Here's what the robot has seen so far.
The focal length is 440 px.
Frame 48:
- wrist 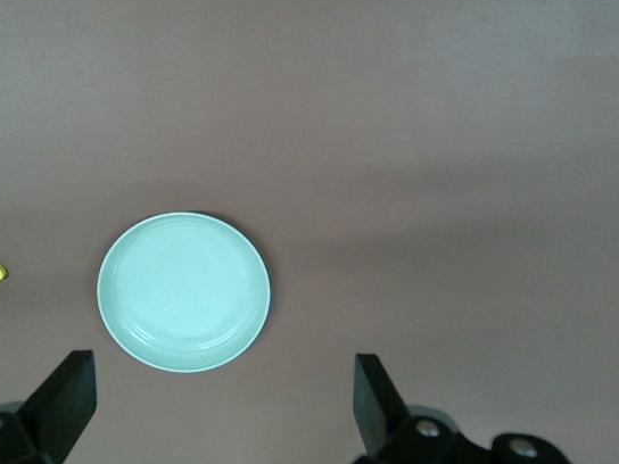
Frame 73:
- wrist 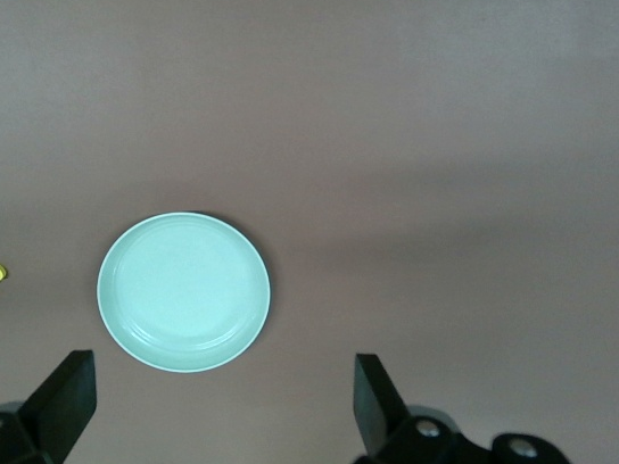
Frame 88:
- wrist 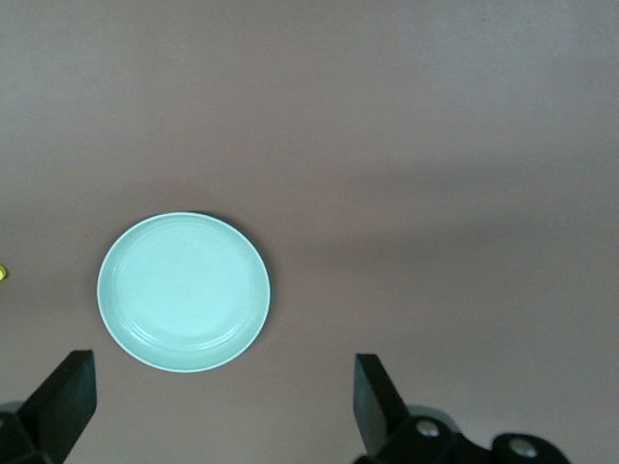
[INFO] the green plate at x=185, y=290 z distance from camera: 53.1 cm
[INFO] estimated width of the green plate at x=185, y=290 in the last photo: 20.1 cm
